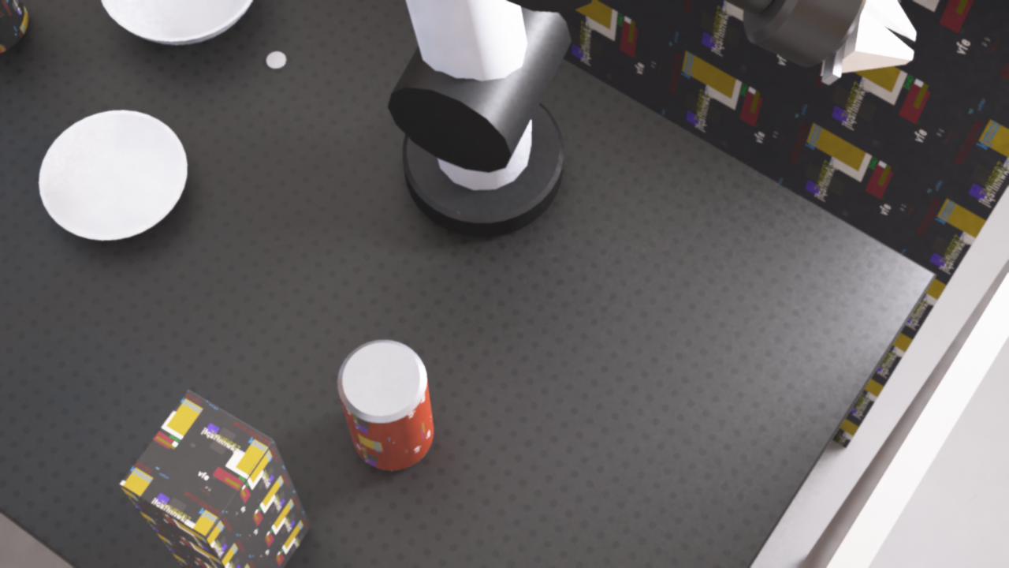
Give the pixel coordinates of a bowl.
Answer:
(113,175)

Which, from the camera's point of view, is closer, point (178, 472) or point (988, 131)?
point (178, 472)

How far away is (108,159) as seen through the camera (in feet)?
4.425

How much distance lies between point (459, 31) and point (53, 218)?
1.384 feet

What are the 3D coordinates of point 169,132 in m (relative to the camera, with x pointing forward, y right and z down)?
(1.333, -0.291, -0.132)

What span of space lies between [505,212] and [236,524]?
1.256 feet

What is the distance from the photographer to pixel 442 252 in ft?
4.312

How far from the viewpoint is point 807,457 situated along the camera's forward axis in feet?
4.056

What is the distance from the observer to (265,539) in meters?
1.117

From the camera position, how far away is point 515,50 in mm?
1147

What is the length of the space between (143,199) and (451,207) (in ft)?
0.892

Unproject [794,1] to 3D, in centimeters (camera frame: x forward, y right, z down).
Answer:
(89.2, 16.8, -16.4)

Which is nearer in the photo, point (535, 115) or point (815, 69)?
point (535, 115)

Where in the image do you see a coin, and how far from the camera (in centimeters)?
(276, 60), 139.3 centimeters

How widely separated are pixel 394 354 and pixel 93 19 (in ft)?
1.641

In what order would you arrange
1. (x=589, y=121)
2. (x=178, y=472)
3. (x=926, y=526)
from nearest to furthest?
(x=178, y=472)
(x=589, y=121)
(x=926, y=526)

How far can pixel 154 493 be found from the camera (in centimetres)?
100.6

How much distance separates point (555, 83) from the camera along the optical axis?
1.384 metres

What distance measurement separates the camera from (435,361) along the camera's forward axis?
1.272m
